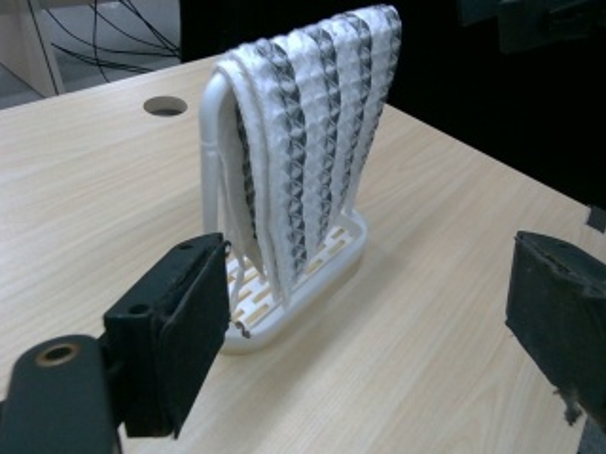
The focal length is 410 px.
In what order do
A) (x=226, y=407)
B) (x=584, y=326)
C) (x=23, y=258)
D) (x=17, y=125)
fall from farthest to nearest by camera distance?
(x=17, y=125)
(x=23, y=258)
(x=226, y=407)
(x=584, y=326)

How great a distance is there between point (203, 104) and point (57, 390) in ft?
0.42

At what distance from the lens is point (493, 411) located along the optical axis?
0.893ft

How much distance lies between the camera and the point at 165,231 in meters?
0.36

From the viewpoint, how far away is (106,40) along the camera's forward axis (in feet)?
6.44

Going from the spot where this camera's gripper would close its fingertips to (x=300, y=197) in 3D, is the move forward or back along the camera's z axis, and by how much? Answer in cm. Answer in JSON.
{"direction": "forward", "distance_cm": 9.9}

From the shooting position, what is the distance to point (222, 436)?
0.803 feet

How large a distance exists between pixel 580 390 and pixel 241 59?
150mm

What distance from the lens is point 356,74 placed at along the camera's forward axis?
0.22 m

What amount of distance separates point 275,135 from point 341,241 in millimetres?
195

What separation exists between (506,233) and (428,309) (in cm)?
14.8

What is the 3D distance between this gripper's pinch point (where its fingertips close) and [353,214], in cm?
25.1

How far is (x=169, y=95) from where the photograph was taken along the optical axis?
52.2 cm

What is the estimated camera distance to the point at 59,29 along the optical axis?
196.8cm

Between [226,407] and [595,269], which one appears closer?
[595,269]

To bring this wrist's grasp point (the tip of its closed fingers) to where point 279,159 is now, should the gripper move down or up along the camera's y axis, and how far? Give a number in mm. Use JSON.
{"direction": "up", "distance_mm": 37}

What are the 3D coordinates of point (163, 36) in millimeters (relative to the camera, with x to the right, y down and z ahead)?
(-661, -913, 2021)

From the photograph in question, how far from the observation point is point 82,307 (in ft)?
0.97

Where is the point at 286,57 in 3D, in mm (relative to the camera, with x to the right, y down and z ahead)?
(-6, -71, 173)

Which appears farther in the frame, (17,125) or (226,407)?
(17,125)

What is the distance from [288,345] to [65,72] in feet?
6.08

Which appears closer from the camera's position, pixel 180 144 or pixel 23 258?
pixel 23 258

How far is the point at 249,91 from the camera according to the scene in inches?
6.42

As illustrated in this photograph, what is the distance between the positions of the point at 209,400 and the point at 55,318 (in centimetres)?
12.0

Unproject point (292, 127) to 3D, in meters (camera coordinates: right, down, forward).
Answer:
(-0.004, -0.044, 0.182)

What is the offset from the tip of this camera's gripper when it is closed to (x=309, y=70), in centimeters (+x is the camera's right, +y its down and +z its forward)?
(-1.6, -7.8, 7.3)

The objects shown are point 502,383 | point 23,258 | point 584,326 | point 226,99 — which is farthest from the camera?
point 23,258
